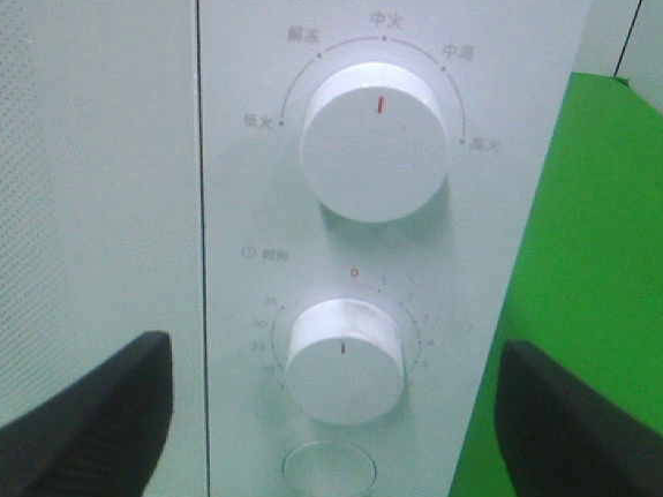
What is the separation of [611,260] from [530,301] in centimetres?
10.0

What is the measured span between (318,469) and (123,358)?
5.57 inches

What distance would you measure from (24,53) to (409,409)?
16.0cm

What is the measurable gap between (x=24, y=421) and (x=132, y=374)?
0.018 m

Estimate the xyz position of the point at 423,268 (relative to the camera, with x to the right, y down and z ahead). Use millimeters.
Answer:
(28, 6, 172)

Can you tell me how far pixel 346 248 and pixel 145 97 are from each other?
6.8 cm

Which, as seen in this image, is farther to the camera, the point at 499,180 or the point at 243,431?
the point at 243,431

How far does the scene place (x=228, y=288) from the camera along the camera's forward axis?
177 millimetres

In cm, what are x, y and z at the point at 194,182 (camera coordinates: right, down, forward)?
(-3.8, -1.8, 15.9)

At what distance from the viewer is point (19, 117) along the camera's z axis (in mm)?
150

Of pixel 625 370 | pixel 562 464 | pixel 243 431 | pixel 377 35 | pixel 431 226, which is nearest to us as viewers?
pixel 562 464

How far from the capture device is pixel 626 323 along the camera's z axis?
384mm

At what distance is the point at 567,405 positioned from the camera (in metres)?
0.093

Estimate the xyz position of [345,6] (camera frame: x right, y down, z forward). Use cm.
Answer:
(0.3, -5.7, 13.5)

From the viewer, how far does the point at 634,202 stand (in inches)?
21.14

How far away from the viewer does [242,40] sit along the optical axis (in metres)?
0.140

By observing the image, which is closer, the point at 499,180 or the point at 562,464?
the point at 562,464

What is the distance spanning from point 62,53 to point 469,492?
241 mm

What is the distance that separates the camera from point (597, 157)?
61.8 cm

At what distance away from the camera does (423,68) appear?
0.466 ft

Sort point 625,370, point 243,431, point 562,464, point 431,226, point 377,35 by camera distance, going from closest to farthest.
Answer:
point 562,464, point 377,35, point 431,226, point 243,431, point 625,370

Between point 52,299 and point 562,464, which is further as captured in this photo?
point 52,299

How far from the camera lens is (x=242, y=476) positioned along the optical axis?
226 mm
